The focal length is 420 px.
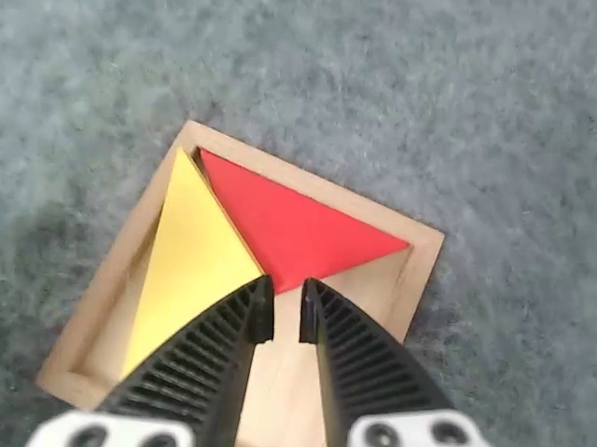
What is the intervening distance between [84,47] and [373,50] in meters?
0.141

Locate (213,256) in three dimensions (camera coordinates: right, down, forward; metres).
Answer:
(-0.034, 0.016, 0.176)

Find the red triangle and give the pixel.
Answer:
[289,229]

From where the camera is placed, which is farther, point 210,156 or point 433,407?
point 210,156

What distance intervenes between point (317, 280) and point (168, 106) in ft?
0.398

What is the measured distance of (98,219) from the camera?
190mm

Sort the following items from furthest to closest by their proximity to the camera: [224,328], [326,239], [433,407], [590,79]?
[590,79] > [326,239] > [224,328] > [433,407]

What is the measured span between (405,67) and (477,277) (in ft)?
0.338

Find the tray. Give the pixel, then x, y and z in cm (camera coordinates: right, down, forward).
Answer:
[423, 242], at (5.4, 1.0, 17.7)

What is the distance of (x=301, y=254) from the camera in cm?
17.6

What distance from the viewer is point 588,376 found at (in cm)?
17.5

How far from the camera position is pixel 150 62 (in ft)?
0.677

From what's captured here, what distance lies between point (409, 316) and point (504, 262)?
2.00 inches

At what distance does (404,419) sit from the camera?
74 mm

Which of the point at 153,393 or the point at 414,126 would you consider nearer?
the point at 153,393

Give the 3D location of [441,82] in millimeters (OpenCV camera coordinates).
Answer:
(70, -65, 203)

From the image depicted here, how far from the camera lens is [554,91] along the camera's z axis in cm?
20.1

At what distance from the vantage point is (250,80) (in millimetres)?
204

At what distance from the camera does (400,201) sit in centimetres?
19.1
